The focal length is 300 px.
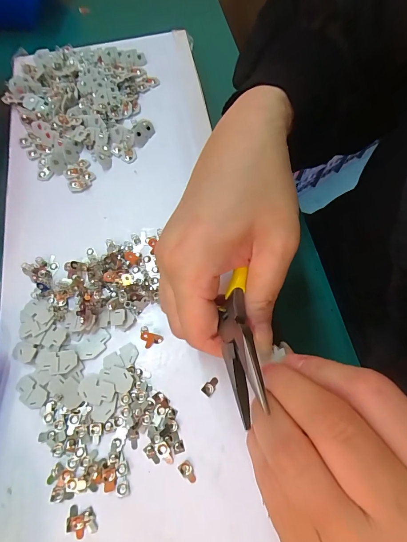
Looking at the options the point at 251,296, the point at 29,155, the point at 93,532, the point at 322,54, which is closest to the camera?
the point at 251,296

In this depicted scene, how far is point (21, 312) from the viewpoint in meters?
0.243

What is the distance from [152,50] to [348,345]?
1.224ft

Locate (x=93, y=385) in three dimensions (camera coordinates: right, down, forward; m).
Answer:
(-0.080, 0.083, 0.217)

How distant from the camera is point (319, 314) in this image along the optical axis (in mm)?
257

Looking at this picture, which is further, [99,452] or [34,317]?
[34,317]

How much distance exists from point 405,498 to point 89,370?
19.7cm

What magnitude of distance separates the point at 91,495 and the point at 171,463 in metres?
0.055

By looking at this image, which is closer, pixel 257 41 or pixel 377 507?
pixel 377 507

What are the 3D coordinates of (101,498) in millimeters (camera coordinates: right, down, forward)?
(-67, 149, 196)

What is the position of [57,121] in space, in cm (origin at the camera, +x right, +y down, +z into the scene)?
(-14.6, -15.0, 30.0)

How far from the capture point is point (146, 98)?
12.78 inches

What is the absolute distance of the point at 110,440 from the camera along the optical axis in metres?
0.207

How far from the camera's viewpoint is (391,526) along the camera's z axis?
98 mm

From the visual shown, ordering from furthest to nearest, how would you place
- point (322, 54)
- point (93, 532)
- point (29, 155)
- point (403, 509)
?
point (29, 155), point (322, 54), point (93, 532), point (403, 509)

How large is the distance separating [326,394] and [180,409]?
12.7 cm

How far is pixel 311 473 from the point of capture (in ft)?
0.344

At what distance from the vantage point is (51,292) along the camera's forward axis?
24.8cm

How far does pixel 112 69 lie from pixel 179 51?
0.082 meters

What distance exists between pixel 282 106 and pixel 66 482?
26.8 centimetres

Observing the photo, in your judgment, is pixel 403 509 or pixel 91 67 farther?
pixel 91 67

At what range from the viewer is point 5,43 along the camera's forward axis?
0.432 m

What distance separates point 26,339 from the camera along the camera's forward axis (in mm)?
229
